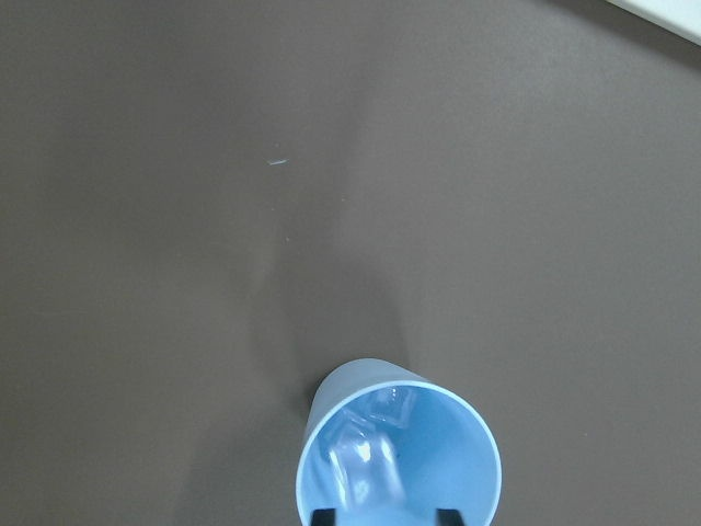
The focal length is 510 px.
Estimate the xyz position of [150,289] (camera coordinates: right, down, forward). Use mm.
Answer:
(-97, 12, 248)

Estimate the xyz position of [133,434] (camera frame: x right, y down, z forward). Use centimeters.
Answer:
(-10.7, 8.3, 24.9)

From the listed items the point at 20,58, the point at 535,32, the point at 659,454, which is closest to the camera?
the point at 20,58

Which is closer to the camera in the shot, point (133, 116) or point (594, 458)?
point (133, 116)

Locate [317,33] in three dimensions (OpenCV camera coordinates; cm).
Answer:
(-1.7, -11.6, 25.3)

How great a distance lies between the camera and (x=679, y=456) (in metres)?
0.292

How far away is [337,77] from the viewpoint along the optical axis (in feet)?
0.839

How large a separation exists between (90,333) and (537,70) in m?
0.263

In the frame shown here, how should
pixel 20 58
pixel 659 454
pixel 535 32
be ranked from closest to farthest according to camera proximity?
pixel 20 58
pixel 535 32
pixel 659 454

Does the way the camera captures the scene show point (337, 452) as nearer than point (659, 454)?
Yes

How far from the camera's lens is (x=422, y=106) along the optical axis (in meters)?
0.262

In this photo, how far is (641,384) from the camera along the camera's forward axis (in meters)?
0.286

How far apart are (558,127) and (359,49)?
11.3 cm

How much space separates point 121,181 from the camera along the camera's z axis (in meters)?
0.244

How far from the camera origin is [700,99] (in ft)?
0.930

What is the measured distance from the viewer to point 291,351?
0.847ft

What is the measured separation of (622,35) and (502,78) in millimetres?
74

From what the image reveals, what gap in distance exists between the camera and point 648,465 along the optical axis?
0.949 feet

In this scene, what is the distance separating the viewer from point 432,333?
0.268 meters

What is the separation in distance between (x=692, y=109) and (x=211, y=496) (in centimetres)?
33.2

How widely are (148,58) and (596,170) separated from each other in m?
0.237

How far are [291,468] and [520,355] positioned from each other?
135 mm

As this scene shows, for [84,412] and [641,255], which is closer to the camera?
[84,412]
